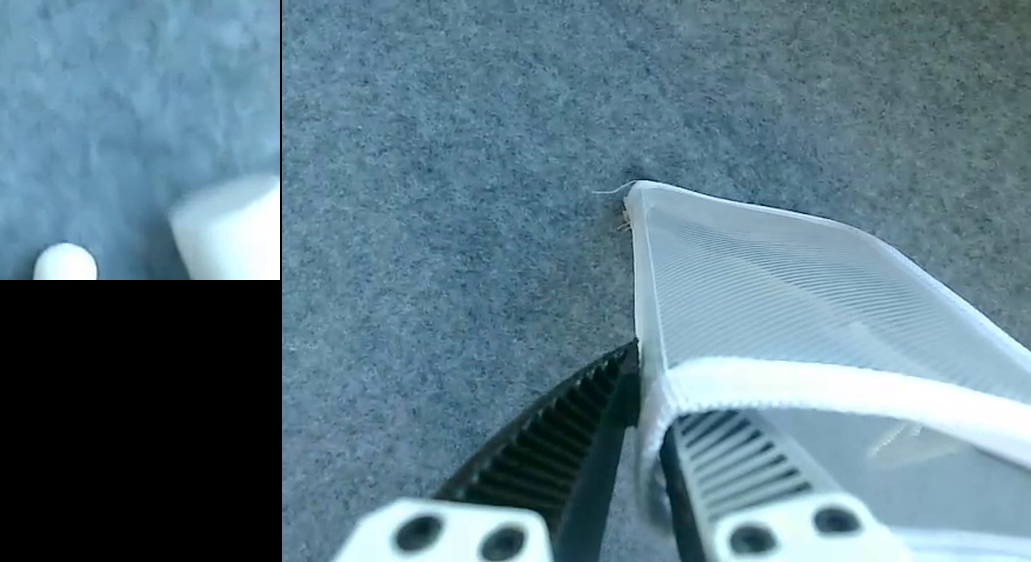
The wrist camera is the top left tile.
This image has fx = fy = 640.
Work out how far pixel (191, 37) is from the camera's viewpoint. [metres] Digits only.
0.110
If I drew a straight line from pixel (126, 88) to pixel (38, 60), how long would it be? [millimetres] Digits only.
16
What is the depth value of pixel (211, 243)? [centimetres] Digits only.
9.8
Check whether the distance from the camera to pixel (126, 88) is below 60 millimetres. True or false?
False
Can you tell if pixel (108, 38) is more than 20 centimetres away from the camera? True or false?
False
